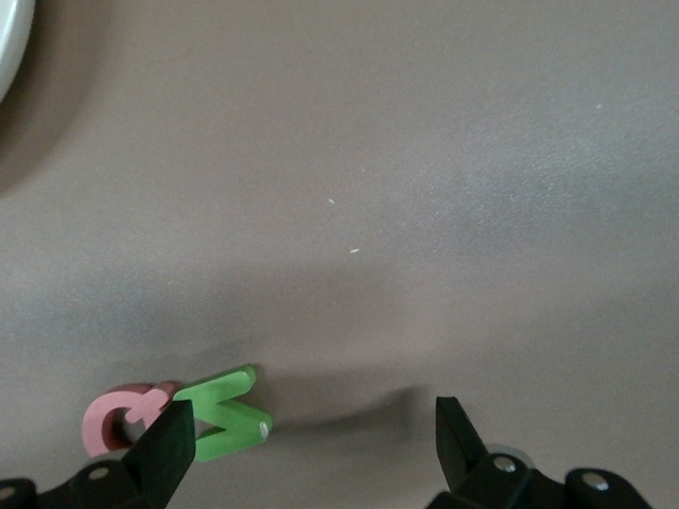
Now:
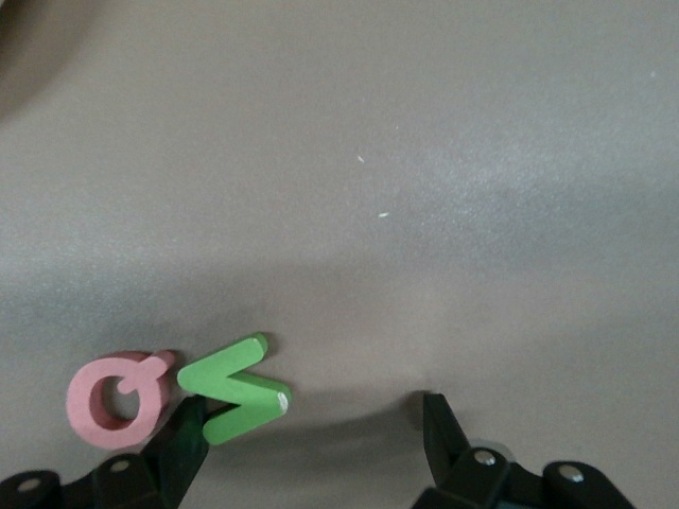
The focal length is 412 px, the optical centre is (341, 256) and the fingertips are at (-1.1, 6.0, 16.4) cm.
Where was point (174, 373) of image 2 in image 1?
[172, 397]
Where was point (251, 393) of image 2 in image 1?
[237, 420]
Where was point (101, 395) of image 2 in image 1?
[112, 424]
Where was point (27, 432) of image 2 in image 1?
[49, 459]
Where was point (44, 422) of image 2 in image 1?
[63, 450]
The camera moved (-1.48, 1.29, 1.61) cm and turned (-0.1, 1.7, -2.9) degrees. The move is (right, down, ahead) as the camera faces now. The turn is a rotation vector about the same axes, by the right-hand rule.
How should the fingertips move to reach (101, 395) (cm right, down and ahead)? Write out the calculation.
In image 1: (112, 424)
Lens distortion: small
With the camera's turn undone = (112, 424) rotated by (0.1, -1.7, 2.9) degrees = (87, 414)
Disparity in y = 414 - 395 = 19 px
Pixels from centre = 414 - 256 = 158 px
Depth = (focal length * move down - pixels from centre * move ahead) / disparity = (412 * 1.29 - 158 * 1.61) / 19 = (531.48 - 254.38) / 19 = 277.1 / 19 = 14.6 cm
Right of the camera = (x - centre x) * depth / focal length = (101 - 341) * 14.6 / 412 = -8.5 cm
Down from the camera = (y - centre y) * depth / focal length = (395 - 256) * 14.6 / 412 = 4.9 cm
Offset = (right, down, depth) - fingertips = (-8.5, 4.9, 14.6) - (-1.1, 6.0, 16.4) = (-7.4, -1.1, -1.8) cm
Between the fingers? no
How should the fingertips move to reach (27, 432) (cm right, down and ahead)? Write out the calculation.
In image 1: (49, 459)
Lens distortion: small
With the camera's turn undone = (49, 459) rotated by (0.1, -1.7, 2.9) degrees = (20, 447)
Disparity in y = 447 - 432 = 15 px
Pixels from centre = 447 - 256 = 191 px
Depth = (focal length * move down - pixels from centre * move ahead) / disparity = (412 * 1.29 - 191 * 1.61) / 15 = (531.48 - 307.51) / 15 = 223.97 / 15 = 14.9 cm
Right of the camera = (x - centre x) * depth / focal length = (27 - 341) * 14.9 / 412 = -11.4 cm
Down from the camera = (y - centre y) * depth / focal length = (432 - 256) * 14.9 / 412 = 6.4 cm
Offset = (right, down, depth) - fingertips = (-11.4, 6.4, 14.9) - (-1.1, 6.0, 16.4) = (-10.3, 0.4, -1.5) cm
Between the fingers? no
